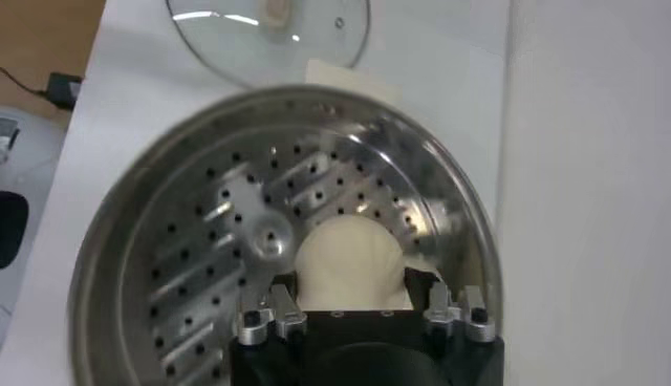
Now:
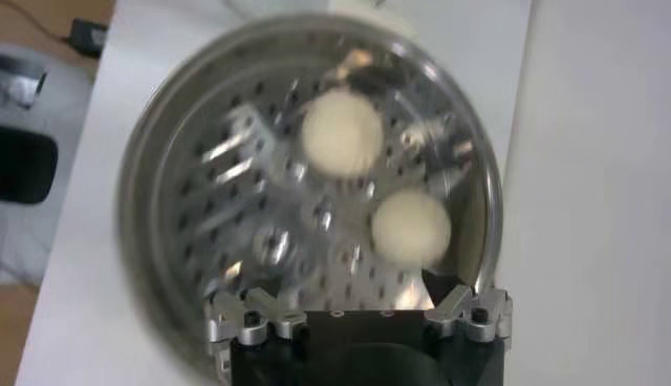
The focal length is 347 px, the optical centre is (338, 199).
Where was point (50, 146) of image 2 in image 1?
[20, 205]
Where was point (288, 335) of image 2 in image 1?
on the gripper
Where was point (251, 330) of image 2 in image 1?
on the gripper
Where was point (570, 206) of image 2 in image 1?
[563, 249]
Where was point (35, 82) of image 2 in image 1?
[6, 139]
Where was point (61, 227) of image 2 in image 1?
[18, 310]
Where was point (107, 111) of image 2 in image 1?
[75, 179]
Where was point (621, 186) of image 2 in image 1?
[610, 226]
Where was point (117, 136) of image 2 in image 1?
[87, 206]
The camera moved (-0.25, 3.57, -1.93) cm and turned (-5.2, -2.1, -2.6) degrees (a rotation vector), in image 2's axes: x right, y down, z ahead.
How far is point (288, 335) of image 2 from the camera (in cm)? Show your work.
In image 1: it moves with the camera, so can't triangulate
Depth by eye ≈ 14.8 cm
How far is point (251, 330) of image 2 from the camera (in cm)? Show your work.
In image 1: it moves with the camera, so can't triangulate
Depth by eye ≈ 14.3 cm
